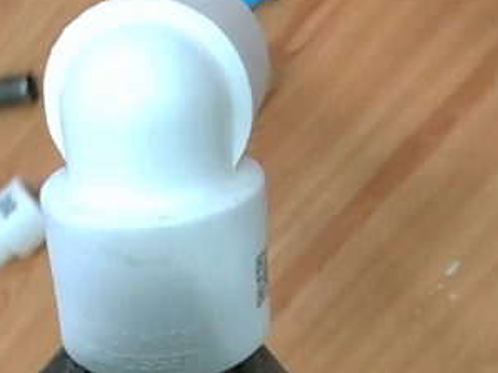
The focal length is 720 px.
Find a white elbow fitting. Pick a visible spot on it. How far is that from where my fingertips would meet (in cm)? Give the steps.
Where the fingertips would meet: pixel (164, 346), depth ≈ 14.9 cm
White elbow fitting: pixel (160, 59), depth ≈ 10.0 cm
Ahead = object depth − fingertip depth = 10.0 − 14.9 = -4.9 cm
Right of the fingertips ≈ 0.0 cm
Down from the fingertips ≈ -4.6 cm
Total distance = √(ahead² + right² + down²) = √((-4.9)² + 0.0² + (-4.6)²) = 6.7 cm
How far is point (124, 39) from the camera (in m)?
0.101
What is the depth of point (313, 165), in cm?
37.8
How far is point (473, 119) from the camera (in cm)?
35.7
